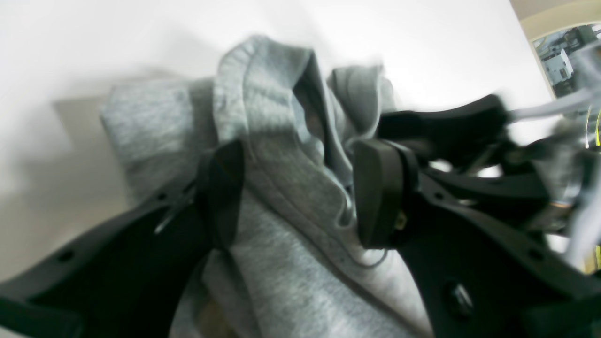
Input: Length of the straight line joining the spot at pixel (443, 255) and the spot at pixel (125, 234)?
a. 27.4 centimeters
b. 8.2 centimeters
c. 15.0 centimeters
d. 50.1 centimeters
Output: b
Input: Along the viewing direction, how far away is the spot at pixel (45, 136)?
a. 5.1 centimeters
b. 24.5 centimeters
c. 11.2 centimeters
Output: c
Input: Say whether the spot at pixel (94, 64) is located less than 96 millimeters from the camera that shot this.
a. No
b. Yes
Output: a
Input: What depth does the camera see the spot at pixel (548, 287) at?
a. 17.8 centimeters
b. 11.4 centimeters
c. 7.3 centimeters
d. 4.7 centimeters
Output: d
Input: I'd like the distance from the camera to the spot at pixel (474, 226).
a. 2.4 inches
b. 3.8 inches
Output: a
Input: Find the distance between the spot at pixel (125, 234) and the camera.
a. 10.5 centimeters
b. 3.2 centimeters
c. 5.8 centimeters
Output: c
